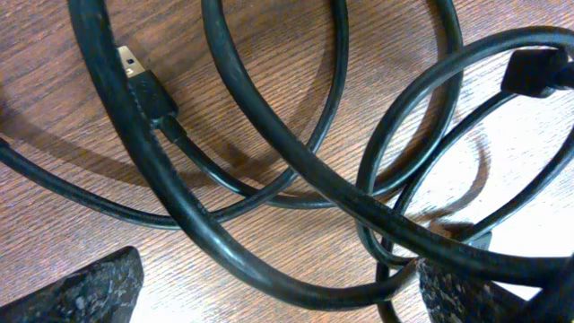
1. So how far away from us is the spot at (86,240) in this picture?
The spot at (86,240) lies at roughly 12.6cm from the camera.
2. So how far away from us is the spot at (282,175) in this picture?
The spot at (282,175) lies at roughly 12.6cm from the camera.
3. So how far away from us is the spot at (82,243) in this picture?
The spot at (82,243) lies at roughly 12.6cm from the camera.
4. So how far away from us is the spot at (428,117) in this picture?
The spot at (428,117) lies at roughly 14.1cm from the camera.
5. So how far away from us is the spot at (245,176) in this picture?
The spot at (245,176) lies at roughly 13.2cm from the camera.
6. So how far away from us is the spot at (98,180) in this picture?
The spot at (98,180) lies at roughly 12.2cm from the camera.
